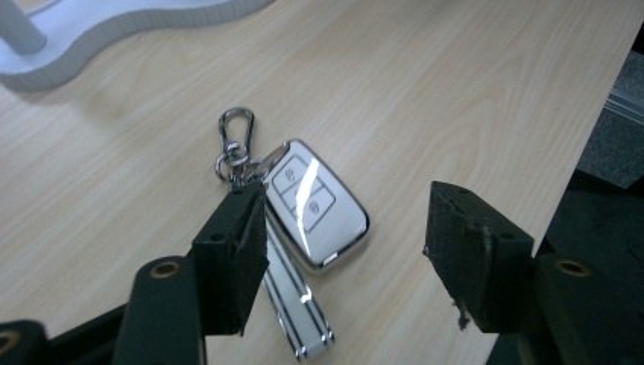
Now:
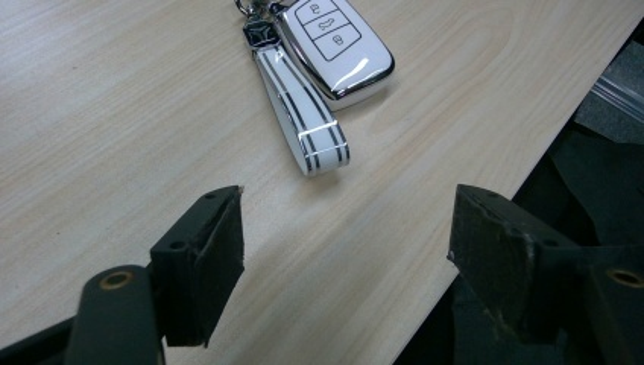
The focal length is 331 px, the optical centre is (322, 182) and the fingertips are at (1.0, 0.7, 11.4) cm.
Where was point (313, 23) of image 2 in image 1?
[289, 191]
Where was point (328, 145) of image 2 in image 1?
[314, 337]
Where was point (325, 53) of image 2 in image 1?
[304, 224]
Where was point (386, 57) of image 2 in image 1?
[361, 216]
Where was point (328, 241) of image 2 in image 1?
out of view
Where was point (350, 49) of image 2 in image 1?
[325, 216]
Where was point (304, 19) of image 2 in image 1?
[281, 187]
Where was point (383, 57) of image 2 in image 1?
[358, 217]
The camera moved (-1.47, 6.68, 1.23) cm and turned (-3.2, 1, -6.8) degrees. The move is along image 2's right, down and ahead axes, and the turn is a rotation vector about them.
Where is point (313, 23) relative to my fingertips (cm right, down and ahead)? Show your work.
Match in image 1: (289, 191)
Lens distortion: small
Corrected for the turn = (289, 191) rotated by (3.2, -1, 6.8) degrees = (283, 168)
Parallax in y = 168 - 23 = 145 px
Pixels from centre = 168 - 182 = -14 px
Depth = (focal length × move down - pixels from centre × move ahead) / parallax = (331 × 6.68 - (-14) × 1.23) / 145 = (2211.08 - (-17.22)) / 145 = 2228.3 / 145 = 15.4 cm
Right of the camera = (x - centre x) × depth / focal length = (313 - 322) × 15.4 / 331 = -0.4 cm
Down from the camera = (y - centre y) × depth / focal length = (23 - 182) × 15.4 / 331 = -7.4 cm
Offset = (right, down, depth) - fingertips = (-0.4, -7.4, 15.4) - (1.0, 0.7, 11.4) = (-1.4, -8.1, 4.0) cm
Would closing now pinch that exact spot? no
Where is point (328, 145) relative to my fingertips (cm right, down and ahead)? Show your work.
Match in image 1: (314, 337)
Lens distortion: small
Corrected for the turn = (314, 337) rotated by (3.2, -1, 6.8) degrees = (292, 313)
Parallax in y = 313 - 145 = 168 px
Pixels from centre = 313 - 182 = 131 px
Depth = (focal length × move down - pixels from centre × move ahead) / parallax = (331 × 6.68 - 131 × 1.23) / 168 = (2211.08 - 161.13) / 168 = 2049.95 / 168 = 12.2 cm
Right of the camera = (x - centre x) × depth / focal length = (328 - 322) × 12.2 / 331 = 0.2 cm
Down from the camera = (y - centre y) × depth / focal length = (145 - 182) × 12.2 / 331 = -1.4 cm
Offset = (right, down, depth) - fingertips = (0.2, -1.4, 12.2) - (1.0, 0.7, 11.4) = (-0.8, -2.1, 0.8) cm
Would closing now pinch that exact spot? maybe
